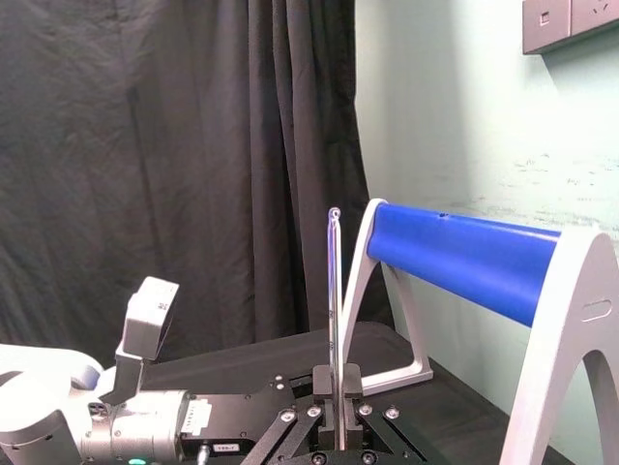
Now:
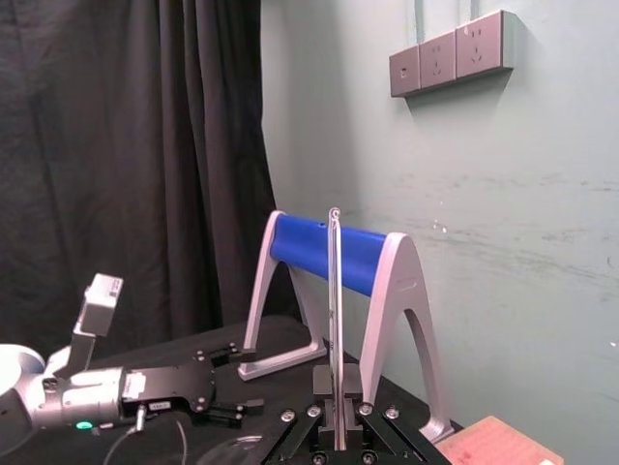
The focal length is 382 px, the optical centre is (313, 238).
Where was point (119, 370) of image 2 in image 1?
[180, 394]
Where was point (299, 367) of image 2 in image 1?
[396, 393]
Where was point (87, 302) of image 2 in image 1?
[128, 318]
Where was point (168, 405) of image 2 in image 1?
[236, 448]
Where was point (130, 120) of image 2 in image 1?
[218, 107]
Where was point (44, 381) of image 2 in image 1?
[90, 405]
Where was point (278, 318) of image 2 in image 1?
[371, 325]
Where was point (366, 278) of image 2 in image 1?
[518, 296]
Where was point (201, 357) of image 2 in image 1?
[280, 385]
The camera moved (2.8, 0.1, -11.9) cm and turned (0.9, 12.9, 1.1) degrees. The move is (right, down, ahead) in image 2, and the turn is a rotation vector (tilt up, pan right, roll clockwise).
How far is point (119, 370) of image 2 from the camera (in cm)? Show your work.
Same point in image 1: (180, 394)
Lens distortion: small
With the camera's turn undone = (180, 394) rotated by (-0.9, -12.9, -1.1) degrees = (76, 423)
Disparity in y = 423 - 370 = 53 px
Pixels from centre = 423 - 238 = 185 px
Depth = (focal length · move down - pixels from centre · move ahead) / disparity = (382 · 0.1 - 185 · (-11.9)) / 53 = (38.2 - (-2201.5)) / 53 = 2239.7 / 53 = 42.3 cm
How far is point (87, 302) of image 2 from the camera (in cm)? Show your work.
Same point in image 1: (128, 318)
Lens distortion: small
With the camera's turn undone = (128, 318) rotated by (-0.9, -12.9, -1.1) degrees = (7, 342)
Disparity in x = 7 - 87 = -80 px
Pixels from centre = 7 - 313 = -306 px
Depth = (focal length · move right - pixels from centre · move ahead) / disparity = (382 · 2.8 - (-306) · (-11.9)) / (-80) = (1069.6 - 3641.4) / (-80) = -2571.8 / (-80) = 32.1 cm
